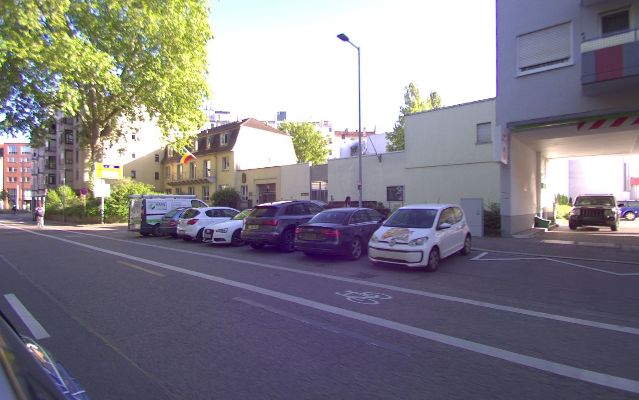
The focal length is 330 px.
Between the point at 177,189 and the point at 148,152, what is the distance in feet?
24.9

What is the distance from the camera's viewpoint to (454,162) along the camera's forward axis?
2223cm

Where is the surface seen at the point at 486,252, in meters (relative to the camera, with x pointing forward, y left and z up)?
(9.62, -4.98, -1.50)

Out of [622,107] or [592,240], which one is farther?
[592,240]

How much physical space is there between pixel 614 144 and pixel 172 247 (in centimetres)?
1891

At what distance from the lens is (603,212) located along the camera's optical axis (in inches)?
602

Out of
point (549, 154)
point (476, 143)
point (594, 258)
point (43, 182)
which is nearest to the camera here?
point (594, 258)

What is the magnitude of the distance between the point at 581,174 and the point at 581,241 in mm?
41546

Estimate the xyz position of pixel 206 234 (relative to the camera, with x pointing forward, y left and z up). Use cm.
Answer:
(1268, 413, -131)

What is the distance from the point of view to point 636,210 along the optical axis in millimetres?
23209

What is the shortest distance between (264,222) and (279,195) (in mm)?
23648

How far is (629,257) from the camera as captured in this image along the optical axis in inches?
326

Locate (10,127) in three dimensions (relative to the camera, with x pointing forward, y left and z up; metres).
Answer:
(35.89, 32.84, 7.54)

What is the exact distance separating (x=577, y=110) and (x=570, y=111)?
0.56 ft

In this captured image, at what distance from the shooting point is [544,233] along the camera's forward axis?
45.7 feet

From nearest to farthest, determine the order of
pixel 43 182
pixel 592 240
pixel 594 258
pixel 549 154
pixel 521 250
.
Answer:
pixel 594 258 → pixel 521 250 → pixel 592 240 → pixel 549 154 → pixel 43 182

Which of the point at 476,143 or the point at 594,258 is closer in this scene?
the point at 594,258

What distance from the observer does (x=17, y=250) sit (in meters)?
11.7

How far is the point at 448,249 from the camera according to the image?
26.5 ft

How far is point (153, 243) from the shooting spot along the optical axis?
14.6 meters

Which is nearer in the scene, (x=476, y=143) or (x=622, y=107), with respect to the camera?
(x=622, y=107)

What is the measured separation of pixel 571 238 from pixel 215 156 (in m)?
36.9

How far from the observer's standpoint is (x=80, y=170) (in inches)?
1706
